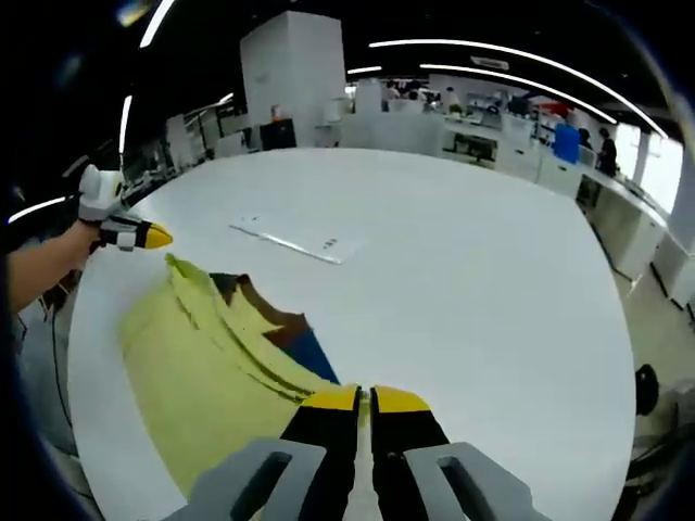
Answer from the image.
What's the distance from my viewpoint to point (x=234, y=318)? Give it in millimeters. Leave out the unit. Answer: 209
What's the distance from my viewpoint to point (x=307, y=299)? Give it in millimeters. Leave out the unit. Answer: 249
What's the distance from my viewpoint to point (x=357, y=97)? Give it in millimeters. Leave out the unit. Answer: 1760
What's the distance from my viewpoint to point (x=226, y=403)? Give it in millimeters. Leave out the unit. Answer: 144
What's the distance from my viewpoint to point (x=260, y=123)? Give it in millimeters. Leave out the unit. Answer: 2347
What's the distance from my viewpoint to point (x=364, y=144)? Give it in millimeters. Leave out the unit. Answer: 842
